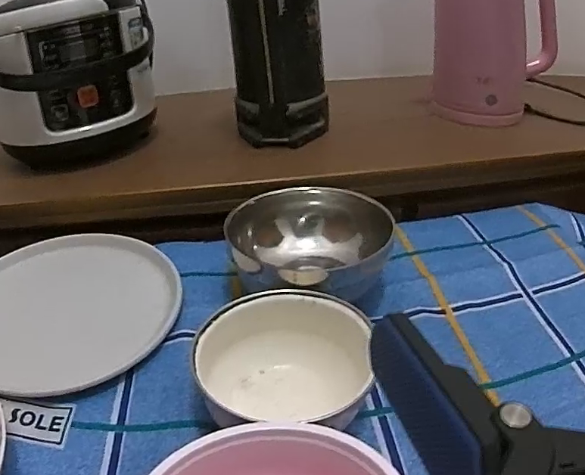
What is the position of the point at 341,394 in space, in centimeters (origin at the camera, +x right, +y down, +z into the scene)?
(3.4, 9.6, 27.6)

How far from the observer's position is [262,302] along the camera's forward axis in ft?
0.955

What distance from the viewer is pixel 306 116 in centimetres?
51.1

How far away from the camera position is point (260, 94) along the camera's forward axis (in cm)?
48.2

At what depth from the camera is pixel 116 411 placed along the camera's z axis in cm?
26.2

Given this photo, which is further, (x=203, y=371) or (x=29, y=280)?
(x=29, y=280)

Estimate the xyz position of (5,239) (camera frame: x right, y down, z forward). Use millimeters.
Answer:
(-299, 8, 422)

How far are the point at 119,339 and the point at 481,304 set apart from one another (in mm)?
279

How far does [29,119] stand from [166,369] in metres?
0.325

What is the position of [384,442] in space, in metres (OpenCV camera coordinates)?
(0.059, 0.119, 0.249)

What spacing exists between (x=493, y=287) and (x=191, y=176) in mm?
304

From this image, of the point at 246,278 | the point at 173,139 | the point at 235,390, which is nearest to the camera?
the point at 235,390

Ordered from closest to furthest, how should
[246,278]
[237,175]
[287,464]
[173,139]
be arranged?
[287,464] → [246,278] → [237,175] → [173,139]

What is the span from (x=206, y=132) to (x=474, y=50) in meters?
0.369

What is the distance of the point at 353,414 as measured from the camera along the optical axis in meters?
0.231

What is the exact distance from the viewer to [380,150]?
0.501m

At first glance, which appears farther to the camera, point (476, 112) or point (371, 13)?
point (371, 13)

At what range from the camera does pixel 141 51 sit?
1.549 ft

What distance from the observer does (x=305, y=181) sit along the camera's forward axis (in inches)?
17.56

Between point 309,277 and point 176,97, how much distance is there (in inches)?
21.64

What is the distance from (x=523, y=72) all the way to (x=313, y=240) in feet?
1.356

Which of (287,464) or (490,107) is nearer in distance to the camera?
(287,464)

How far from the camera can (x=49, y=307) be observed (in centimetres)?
34.0
